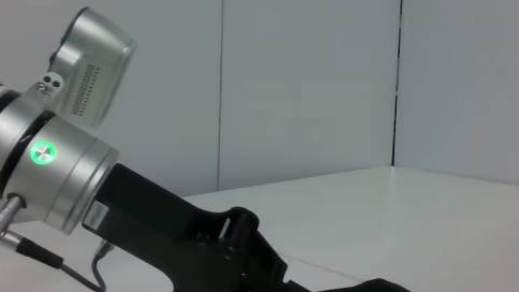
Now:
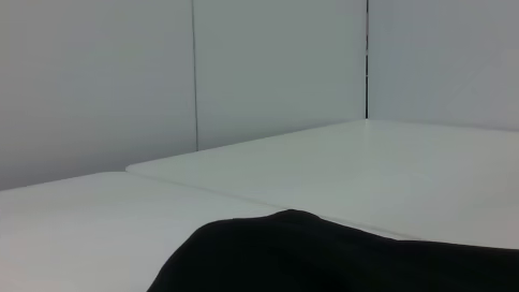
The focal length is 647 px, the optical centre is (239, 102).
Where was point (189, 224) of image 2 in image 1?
hidden
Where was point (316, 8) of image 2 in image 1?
[346, 50]
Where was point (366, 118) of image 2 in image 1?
[392, 165]
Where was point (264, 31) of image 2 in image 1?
[292, 72]
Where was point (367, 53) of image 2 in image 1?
[396, 98]
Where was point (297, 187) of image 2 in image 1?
[319, 238]
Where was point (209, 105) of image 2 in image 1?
[233, 145]
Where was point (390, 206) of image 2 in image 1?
[417, 267]
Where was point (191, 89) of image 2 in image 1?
[215, 128]
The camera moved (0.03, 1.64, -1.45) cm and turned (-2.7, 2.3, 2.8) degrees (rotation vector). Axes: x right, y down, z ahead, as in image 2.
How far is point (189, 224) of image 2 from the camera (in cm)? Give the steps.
In image 1: hidden, so can't triangulate
Depth ~ 62.5 cm
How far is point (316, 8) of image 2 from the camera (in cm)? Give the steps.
In image 1: (346, 50)
Lens distortion: small
With the camera's turn undone = (346, 50) rotated by (2.7, -2.3, -2.8) degrees = (317, 15)
Disparity in y = 15 - 8 = 7 px, too small to triangulate
Depth ~ 119.7 cm
